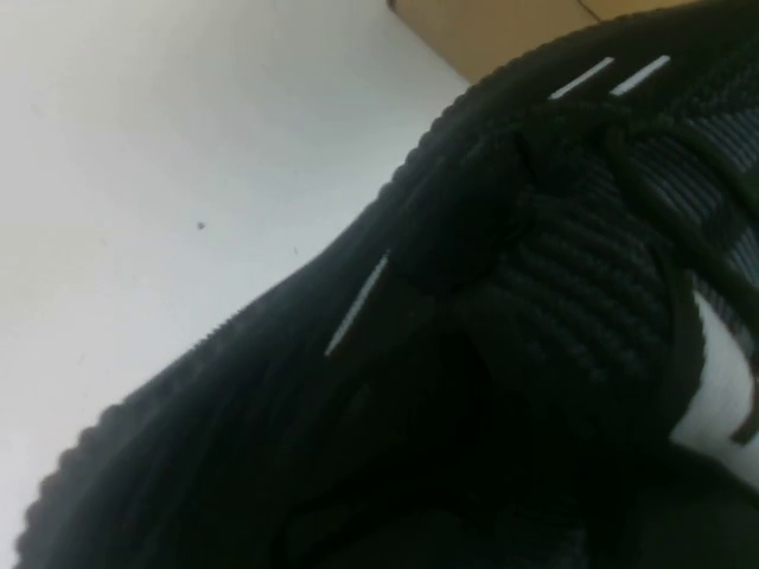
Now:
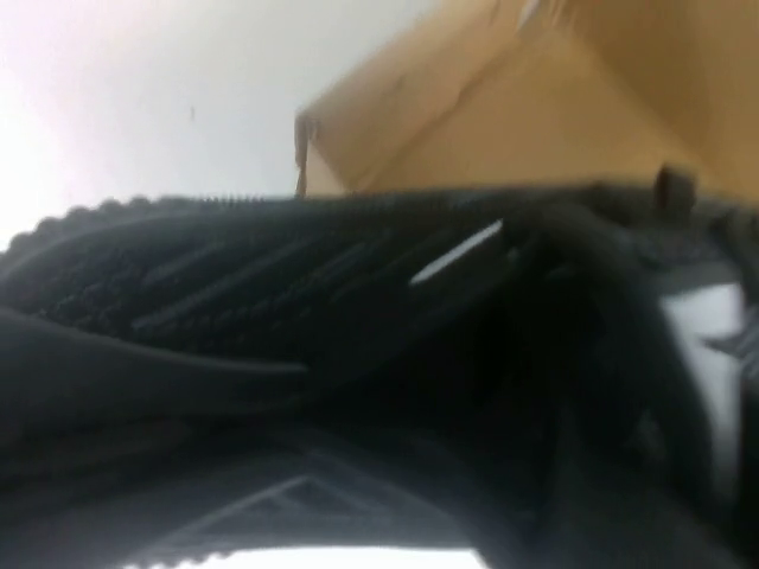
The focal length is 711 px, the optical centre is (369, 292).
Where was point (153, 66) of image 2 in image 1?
out of view
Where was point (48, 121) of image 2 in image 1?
out of view
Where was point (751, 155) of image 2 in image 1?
out of view
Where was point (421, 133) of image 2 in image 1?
out of view
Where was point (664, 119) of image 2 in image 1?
out of view
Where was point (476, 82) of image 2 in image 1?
out of view
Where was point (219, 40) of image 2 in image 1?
out of view
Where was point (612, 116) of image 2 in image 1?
out of view
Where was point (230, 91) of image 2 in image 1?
out of view
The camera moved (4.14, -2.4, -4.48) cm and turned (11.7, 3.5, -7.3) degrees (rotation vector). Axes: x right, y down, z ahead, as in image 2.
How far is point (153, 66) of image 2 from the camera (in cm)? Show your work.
In image 1: out of view, so can't triangulate
Depth ≈ 42.5 cm
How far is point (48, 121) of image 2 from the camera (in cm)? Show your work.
In image 1: out of view, so can't triangulate
Depth ≈ 41.5 cm
